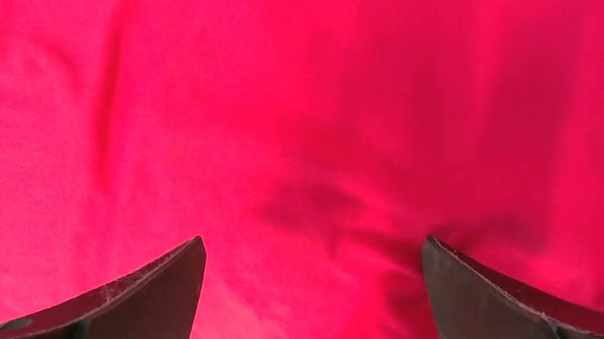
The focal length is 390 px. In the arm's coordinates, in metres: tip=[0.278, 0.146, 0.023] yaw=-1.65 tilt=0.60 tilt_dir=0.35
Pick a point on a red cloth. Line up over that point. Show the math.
Red cloth: pixel (313, 114)
Where the gripper would land: (320, 237)
Offset right in the image ~ -0.003 m
Offset up in the image ~ 0.050 m
Image right, in the arm's axes = (cos(yaw), sin(yaw)) = (cos(-1.65), sin(-1.65)) = (-0.079, -0.997)
Image up, in the arm's axes = (-sin(yaw), cos(yaw)) = (0.997, -0.079)
Move = offset right * image right + offset up * image up = -0.003 * (-0.079, -0.997) + 0.050 * (0.997, -0.079) = (0.050, -0.001) m
New position = tip + move = (0.278, 0.146) + (0.050, -0.001) = (0.328, 0.145) m
Length of the move = sqrt(0.050**2 + (-0.001)**2) = 0.050 m
Already lined up (within 0.02 m)? 0.050 >= 0.02, so no
